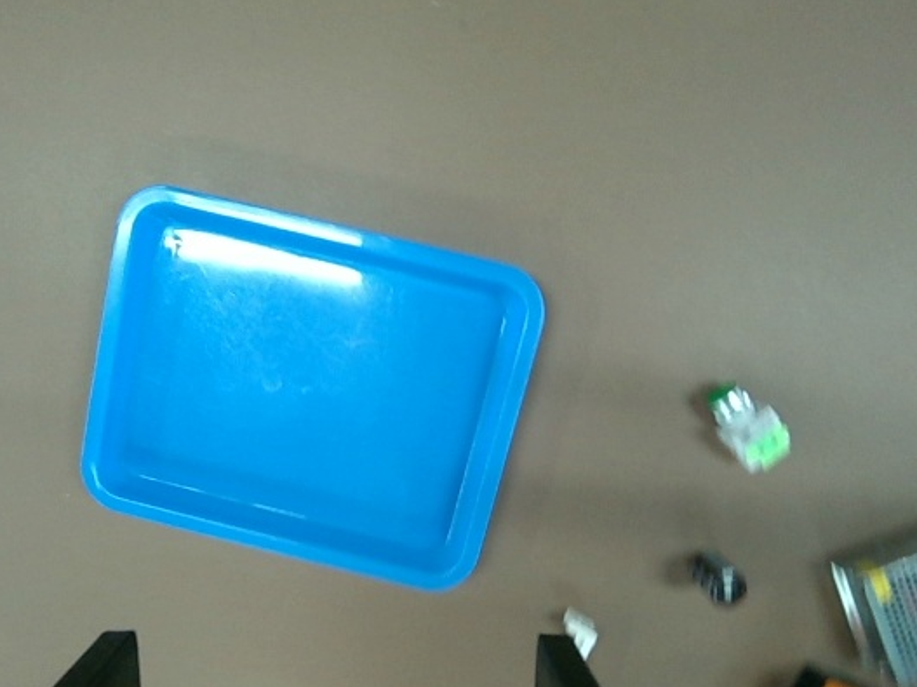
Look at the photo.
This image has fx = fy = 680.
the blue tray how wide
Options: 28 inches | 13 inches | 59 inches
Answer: 13 inches
